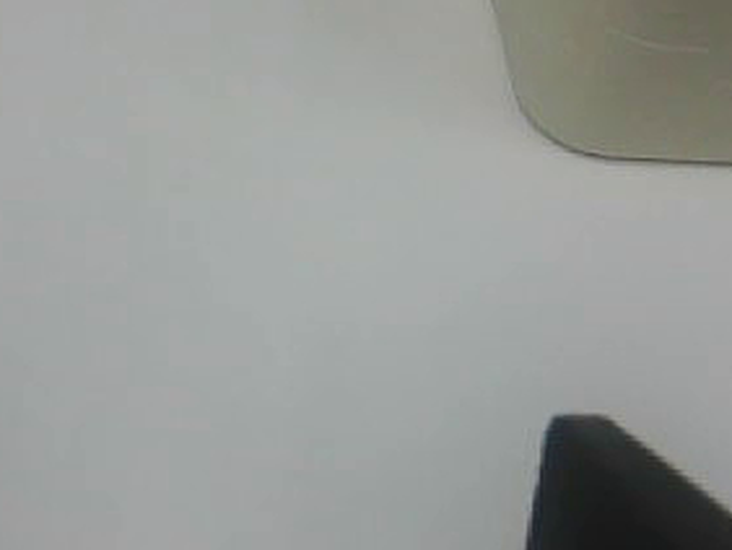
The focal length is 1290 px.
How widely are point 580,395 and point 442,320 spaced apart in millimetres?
50

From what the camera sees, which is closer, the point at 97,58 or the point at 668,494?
the point at 668,494

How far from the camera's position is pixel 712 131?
19.50 inches

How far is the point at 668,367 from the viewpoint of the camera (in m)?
0.456

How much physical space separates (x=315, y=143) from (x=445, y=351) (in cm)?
9.6

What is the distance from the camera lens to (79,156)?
45.8 centimetres

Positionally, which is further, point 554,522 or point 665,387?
point 665,387

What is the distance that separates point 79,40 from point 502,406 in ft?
0.695

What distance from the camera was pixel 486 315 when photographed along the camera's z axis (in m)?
0.454

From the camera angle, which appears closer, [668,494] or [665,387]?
[668,494]

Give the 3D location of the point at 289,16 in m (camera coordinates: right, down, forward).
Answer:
(-0.031, -0.105, 0.521)

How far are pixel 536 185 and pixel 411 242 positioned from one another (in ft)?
0.190

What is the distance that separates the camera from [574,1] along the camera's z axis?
461mm

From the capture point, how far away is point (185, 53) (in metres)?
0.498

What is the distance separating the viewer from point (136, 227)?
0.446m

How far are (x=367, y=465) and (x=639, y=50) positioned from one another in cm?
17.3

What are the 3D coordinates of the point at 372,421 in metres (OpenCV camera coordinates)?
(0.002, 0.046, 0.421)

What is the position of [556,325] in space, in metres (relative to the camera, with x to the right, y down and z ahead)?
(0.064, 0.017, 0.456)

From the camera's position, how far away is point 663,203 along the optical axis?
49.9cm

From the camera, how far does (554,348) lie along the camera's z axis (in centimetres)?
45.1

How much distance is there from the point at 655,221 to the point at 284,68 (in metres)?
0.150
